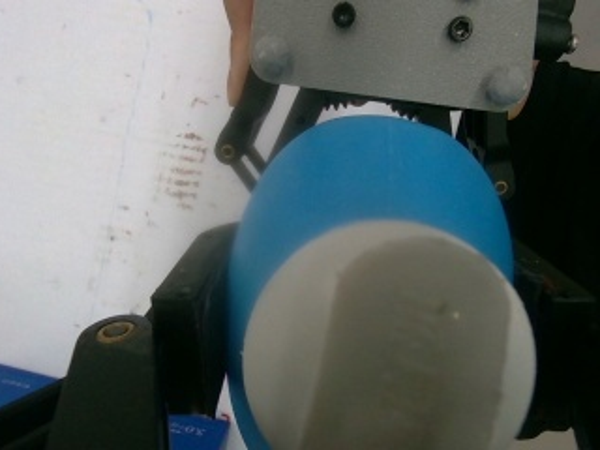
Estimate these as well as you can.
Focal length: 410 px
**Question:** Is point (132,194) farther from the camera than point (195,355)? (yes/no)
**Answer:** Yes.

**Question:** Find the distance between point (522,134) and the camera.
**Answer:** 17.9 inches or so.

**Question:** Camera-wise, point (559,342) or point (51,55), which is closer?
**Answer:** Going with point (559,342).

**Question:** Estimate the camera's range to point (582,390).
**Answer:** Maybe 2.8 inches.

**Question:** Depth estimate for point (426,194), please.
**Answer:** The depth is 2.9 inches.

